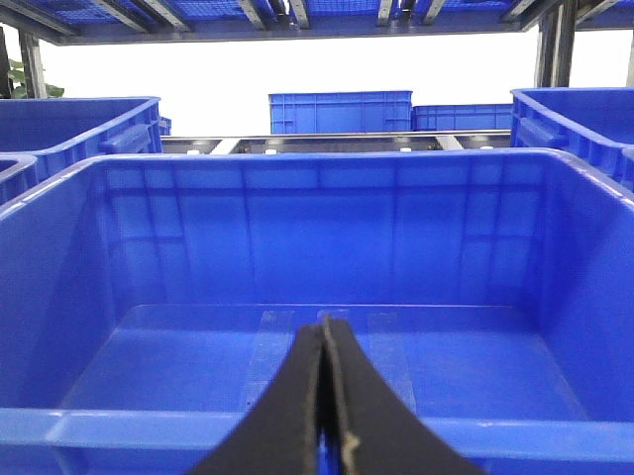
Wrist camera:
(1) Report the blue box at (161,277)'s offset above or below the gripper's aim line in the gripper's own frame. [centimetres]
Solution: The gripper's vertical error to the blue box at (161,277), expressed in its own frame, is 14.5 centimeters down.
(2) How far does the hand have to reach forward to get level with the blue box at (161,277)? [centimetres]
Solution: Along where the gripper points, the separation between its tips and the blue box at (161,277) is 33.6 centimeters.
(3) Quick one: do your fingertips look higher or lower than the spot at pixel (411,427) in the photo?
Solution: In the photo, the fingertips appear higher than the spot at pixel (411,427).
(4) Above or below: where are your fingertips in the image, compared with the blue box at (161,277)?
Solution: In the image, the fingertips are below the blue box at (161,277).
